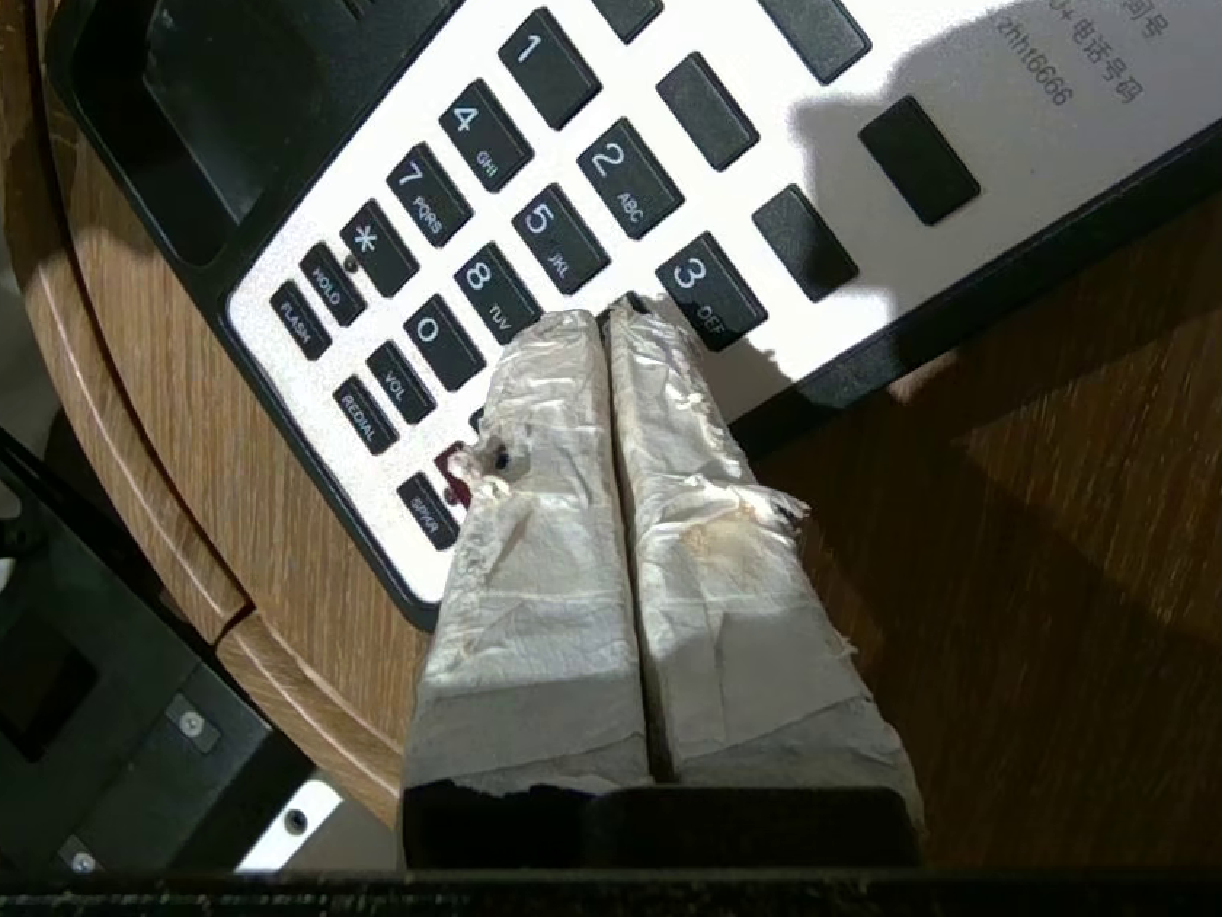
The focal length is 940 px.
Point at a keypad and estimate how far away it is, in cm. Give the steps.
Position in the image: (422, 187)
Endpoints: (402, 160), (455, 233)
Span in the image = sqrt((455 - 402)^2 + (233 - 160)^2) = 90 px
True span: about 1.5 cm
Depth = focal length * true span / span in the image = 940 * 1.5 / 90 = 15.7 cm
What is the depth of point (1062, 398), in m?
0.151
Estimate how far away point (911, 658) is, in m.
0.177
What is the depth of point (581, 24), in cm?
12.7
